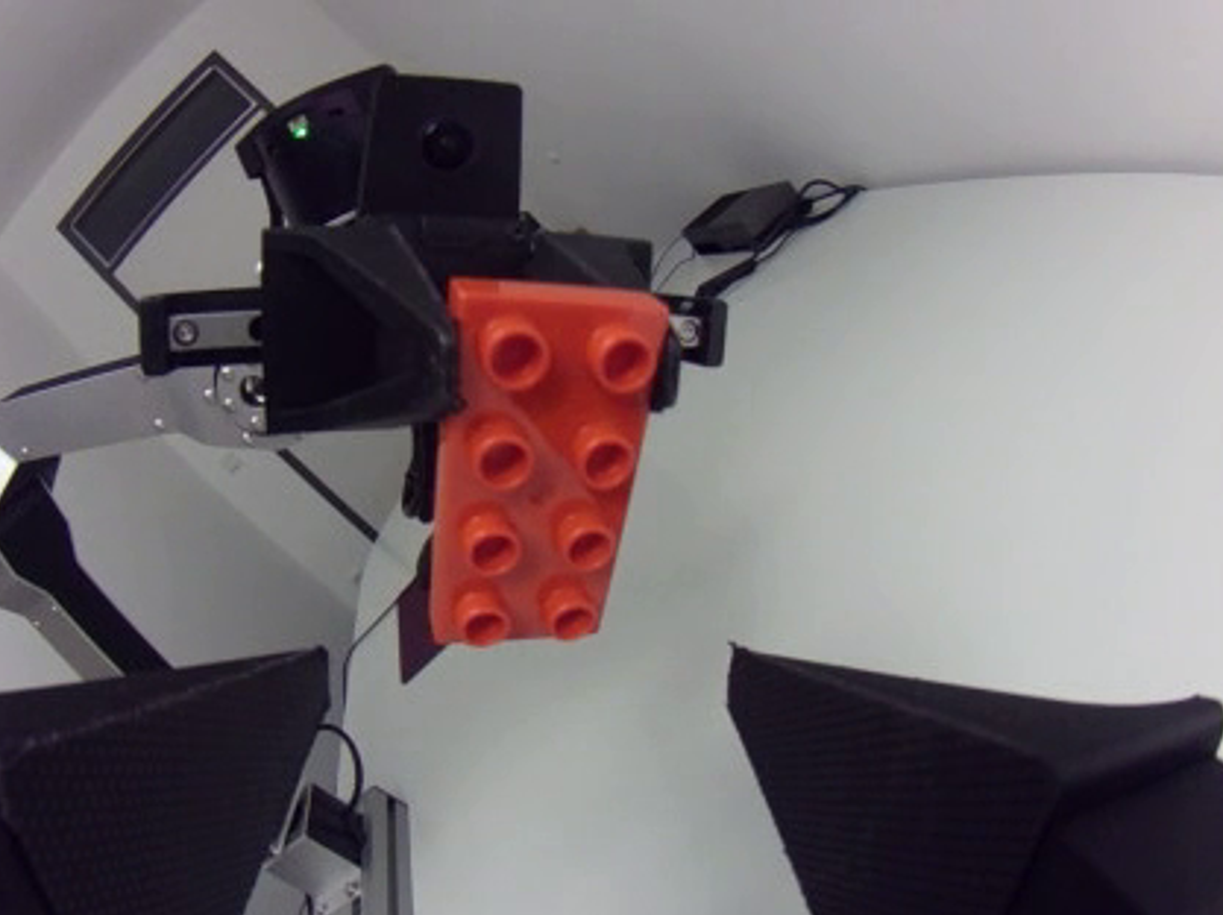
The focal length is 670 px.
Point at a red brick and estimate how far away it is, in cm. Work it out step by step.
Pixel: (549, 470)
Endpoints: (439, 459), (635, 474)
Span in pixels = sqrt((635 - 439)**2 + (474 - 459)**2) = 197 px
True span ~ 3.0 cm
Distance from the camera = focal length * true span / span in pixels = 670 * 3.0 / 197 = 10.2 cm
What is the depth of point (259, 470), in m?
2.66
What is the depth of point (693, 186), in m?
1.22
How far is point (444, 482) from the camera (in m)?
0.10
